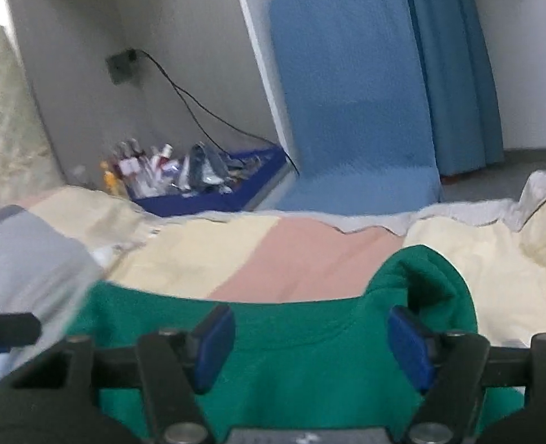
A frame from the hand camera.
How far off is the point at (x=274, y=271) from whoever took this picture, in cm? 44.9 cm
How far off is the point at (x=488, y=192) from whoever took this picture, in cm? 151.0 cm
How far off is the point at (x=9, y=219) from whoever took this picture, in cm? 58.7 cm
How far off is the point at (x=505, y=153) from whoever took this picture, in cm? 169.6 cm
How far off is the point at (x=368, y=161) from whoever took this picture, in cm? 104.4 cm
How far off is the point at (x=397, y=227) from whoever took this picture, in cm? 45.0 cm
